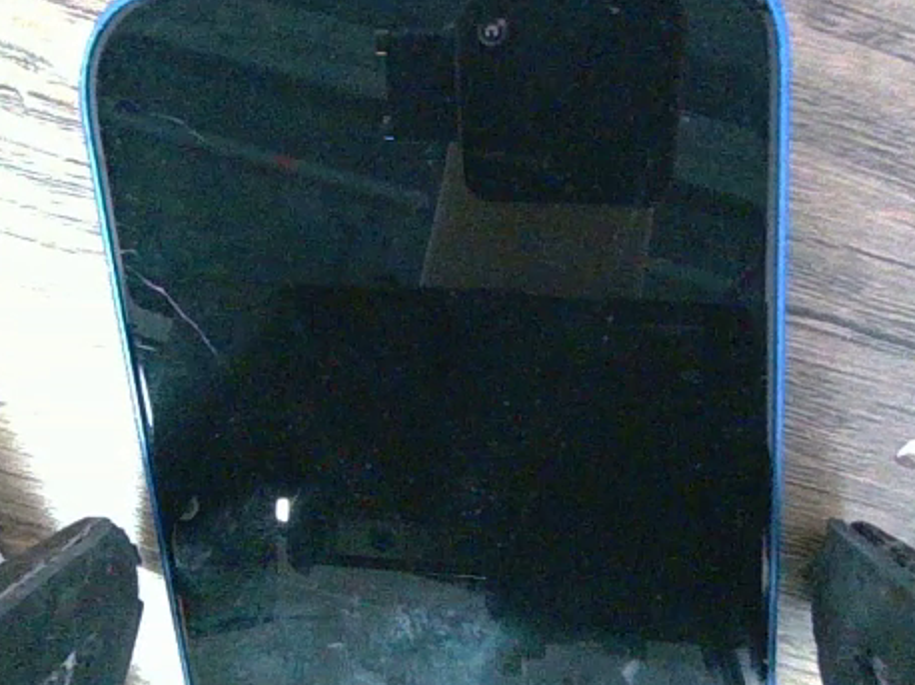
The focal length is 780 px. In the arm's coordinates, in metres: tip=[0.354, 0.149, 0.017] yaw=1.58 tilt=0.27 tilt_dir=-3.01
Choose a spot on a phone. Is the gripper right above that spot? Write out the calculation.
Phone: at (440, 206)
Spot straight below the gripper: (474, 568)
Gap right in the picture ≈ -0.004 m
Gap up in the picture ≈ 0.045 m
Picture right, in the arm's axes = (cos(yaw), sin(yaw)) = (cos(1.58), sin(1.58)) = (-0.009, 1.000)
Picture up, in the arm's axes = (-sin(yaw), cos(yaw)) = (-1.000, -0.009)
Move = gap right × picture right + gap up × picture up = -0.004 × (-0.009, 1.000) + 0.045 × (-1.000, -0.009) = (-0.045, -0.004) m
Goal = tip + move = (0.354, 0.149) + (-0.045, -0.004) = (0.309, 0.145) m
Distance to move = √((-0.045)² + (-0.004)²) = 0.045 m
Lined up (within 0.02 m)? 0.045 ≥ 0.02, so no
